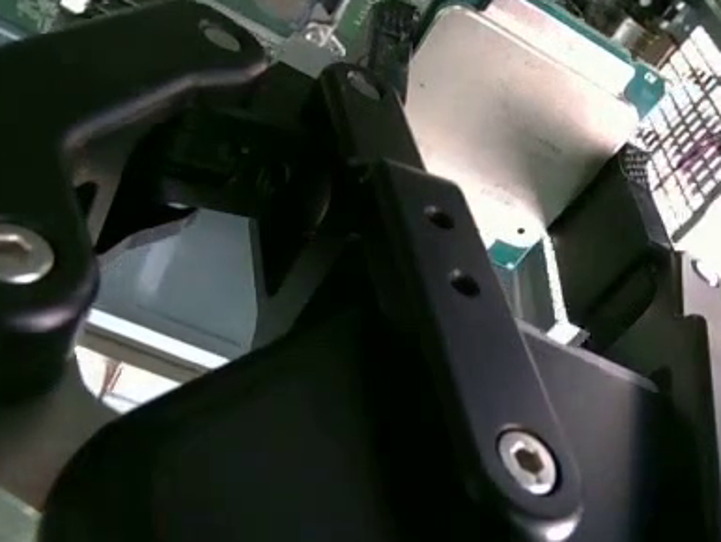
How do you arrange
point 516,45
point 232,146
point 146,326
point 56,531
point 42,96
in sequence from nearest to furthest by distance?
point 56,531 → point 42,96 → point 232,146 → point 516,45 → point 146,326

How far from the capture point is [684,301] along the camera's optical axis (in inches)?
4.28

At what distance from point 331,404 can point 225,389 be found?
0.034 feet

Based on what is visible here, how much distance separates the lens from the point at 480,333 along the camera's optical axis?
7.8cm

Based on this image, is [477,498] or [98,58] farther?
[98,58]

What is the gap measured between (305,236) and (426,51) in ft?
0.167

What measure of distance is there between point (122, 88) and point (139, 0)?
0.912 ft

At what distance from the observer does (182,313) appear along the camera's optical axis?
0.905ft

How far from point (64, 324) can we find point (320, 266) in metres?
0.043

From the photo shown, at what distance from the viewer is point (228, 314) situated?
280mm

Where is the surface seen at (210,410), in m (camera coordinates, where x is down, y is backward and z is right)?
(0.012, -0.068, -0.013)

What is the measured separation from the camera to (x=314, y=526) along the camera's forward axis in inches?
2.51

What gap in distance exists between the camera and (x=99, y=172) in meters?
0.091

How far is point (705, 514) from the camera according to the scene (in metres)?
0.076

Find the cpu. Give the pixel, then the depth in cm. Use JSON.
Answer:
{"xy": [507, 105], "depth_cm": 14.3}

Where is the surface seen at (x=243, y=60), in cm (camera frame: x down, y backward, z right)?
(-3.0, -10.8, -1.6)

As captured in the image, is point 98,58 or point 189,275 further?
point 189,275

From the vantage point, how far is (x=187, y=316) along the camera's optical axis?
0.275 metres
